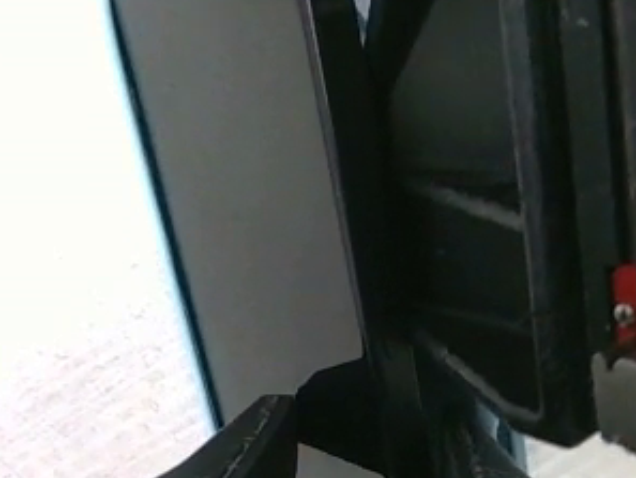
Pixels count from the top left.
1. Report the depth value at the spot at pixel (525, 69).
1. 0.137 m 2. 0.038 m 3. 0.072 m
3.
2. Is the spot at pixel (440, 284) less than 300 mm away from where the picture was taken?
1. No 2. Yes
2.
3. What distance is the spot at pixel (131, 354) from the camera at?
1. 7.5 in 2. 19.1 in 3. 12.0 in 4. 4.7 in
1.
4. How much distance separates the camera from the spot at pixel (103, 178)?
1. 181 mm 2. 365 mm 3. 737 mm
1.
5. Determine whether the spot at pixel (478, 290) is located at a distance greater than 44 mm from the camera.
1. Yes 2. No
1.
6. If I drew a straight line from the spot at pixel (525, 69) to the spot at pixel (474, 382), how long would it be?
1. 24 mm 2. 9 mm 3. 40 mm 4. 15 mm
3.
